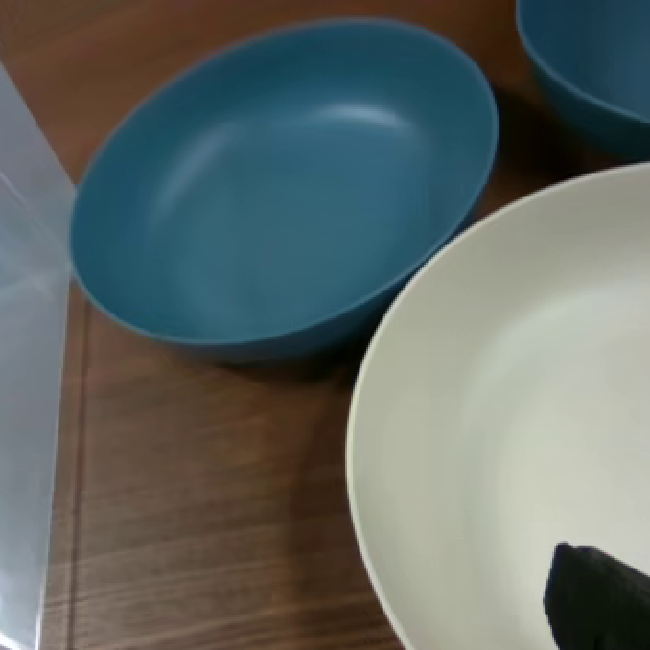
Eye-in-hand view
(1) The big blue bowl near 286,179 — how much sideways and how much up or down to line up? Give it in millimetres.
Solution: right: 9 / up: 12
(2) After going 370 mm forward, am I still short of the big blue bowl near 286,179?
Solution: Nope.
